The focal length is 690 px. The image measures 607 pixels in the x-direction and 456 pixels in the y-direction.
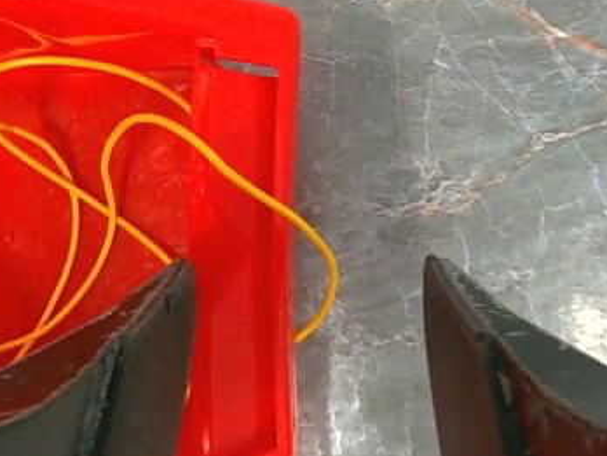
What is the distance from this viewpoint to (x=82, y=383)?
0.278 feet

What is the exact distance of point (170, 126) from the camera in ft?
0.609

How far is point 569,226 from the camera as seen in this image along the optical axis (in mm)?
185

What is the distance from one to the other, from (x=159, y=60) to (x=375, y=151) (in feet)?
0.207

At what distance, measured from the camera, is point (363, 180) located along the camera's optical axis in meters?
0.191

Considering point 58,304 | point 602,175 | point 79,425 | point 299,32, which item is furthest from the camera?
point 58,304

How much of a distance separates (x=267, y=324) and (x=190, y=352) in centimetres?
2.0

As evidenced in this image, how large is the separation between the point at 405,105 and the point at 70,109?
0.312ft

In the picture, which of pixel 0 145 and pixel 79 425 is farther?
pixel 0 145

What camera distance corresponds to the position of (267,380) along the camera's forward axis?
0.159 meters

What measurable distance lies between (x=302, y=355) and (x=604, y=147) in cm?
10.1

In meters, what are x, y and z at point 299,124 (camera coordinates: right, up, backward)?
(-0.001, 0.029, -0.192)

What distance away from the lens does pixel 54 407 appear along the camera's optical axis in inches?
2.96

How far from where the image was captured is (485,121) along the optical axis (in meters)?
0.185

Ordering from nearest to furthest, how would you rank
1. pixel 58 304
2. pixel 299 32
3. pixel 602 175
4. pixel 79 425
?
1. pixel 79 425
2. pixel 299 32
3. pixel 602 175
4. pixel 58 304

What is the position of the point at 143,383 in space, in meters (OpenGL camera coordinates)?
(-0.024, -0.023, -0.106)

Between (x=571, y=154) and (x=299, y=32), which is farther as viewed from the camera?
(x=571, y=154)

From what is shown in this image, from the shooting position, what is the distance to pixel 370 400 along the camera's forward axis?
198mm

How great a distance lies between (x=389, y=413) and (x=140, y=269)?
8.2 cm

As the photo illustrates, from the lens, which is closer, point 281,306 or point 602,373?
point 602,373

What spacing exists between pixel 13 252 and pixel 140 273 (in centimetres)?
4.0

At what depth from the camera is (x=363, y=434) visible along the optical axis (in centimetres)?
19.9

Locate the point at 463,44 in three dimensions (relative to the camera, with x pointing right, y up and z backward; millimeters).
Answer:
(44, 50, -183)
